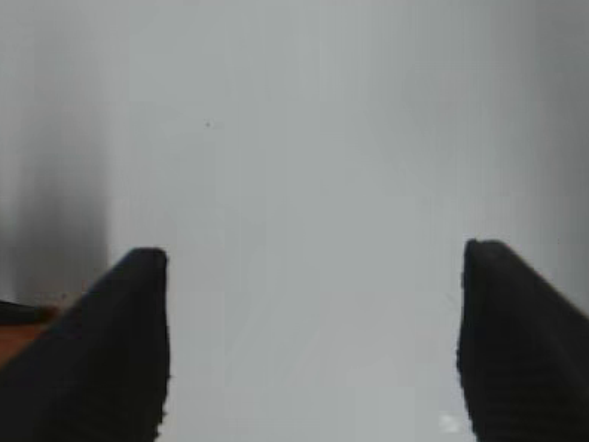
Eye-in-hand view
need distance point (x=188, y=21) to point (x=574, y=11)
[cm] Roughly is fine. Don't use digits.
Answer:
Twenty-two centimetres.
Check if point (x=574, y=11) is closer to camera than point (x=5, y=234). Return a boolean.
Answer:
True
Find the distance between point (x=33, y=255) and the camera. [cm] Roughly is fine. Don't use digits.
Answer:
Forty-seven centimetres.
What depth does the camera see point (x=188, y=21) at? [cm] Roughly is fine. Don't use digits.
Answer:
Forty-four centimetres.
Please estimate how far point (x=33, y=255) lies from point (x=322, y=322). [cm] Roughly is fine. Don't use digits.
Answer:
Nineteen centimetres.
Range to point (x=455, y=219)? [cm] Roughly is fine. Don't use digits.
Answer:
Forty centimetres.
